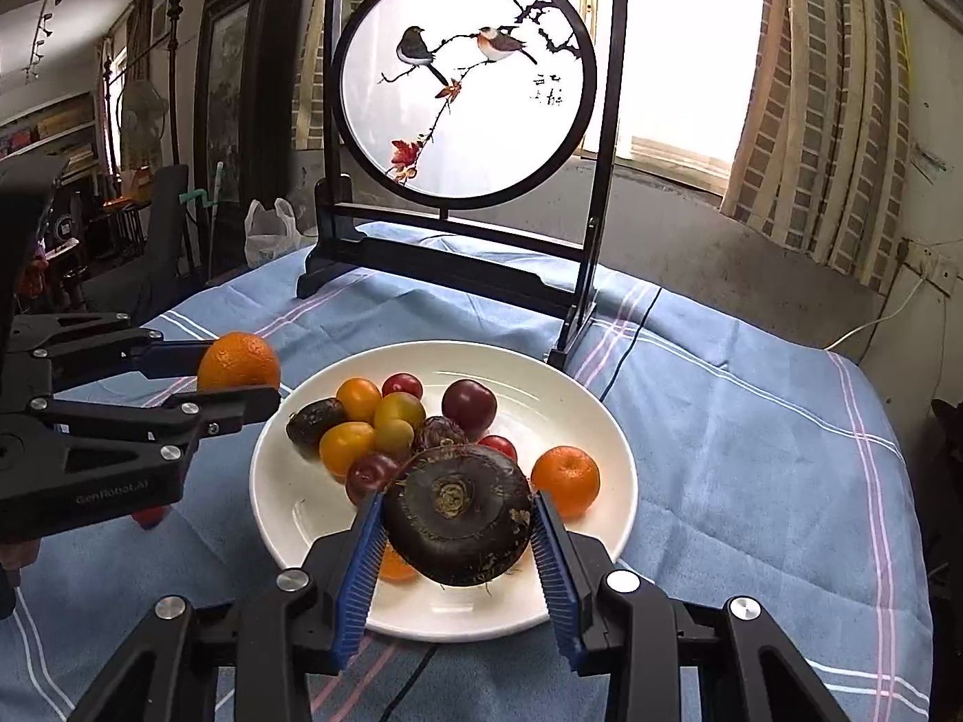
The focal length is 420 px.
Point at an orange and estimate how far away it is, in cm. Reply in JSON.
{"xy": [565, 473], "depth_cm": 24.9}
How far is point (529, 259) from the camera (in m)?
0.608
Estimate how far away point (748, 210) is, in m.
0.679
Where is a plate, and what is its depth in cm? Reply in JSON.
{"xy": [546, 408], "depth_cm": 33.8}
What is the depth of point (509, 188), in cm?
39.9
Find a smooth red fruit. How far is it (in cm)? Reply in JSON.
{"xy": [397, 383], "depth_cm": 32.5}
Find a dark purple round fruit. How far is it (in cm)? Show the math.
Position in the image: (470, 405)
Endpoints: (449, 386), (490, 424)
Span in the image = sqrt((490 - 449)^2 + (424 - 386)^2) = 56 px
True span ≈ 4.1 cm
Depth = focal length * true span / span in the image = 420 * 4.1 / 56 = 30.7 cm
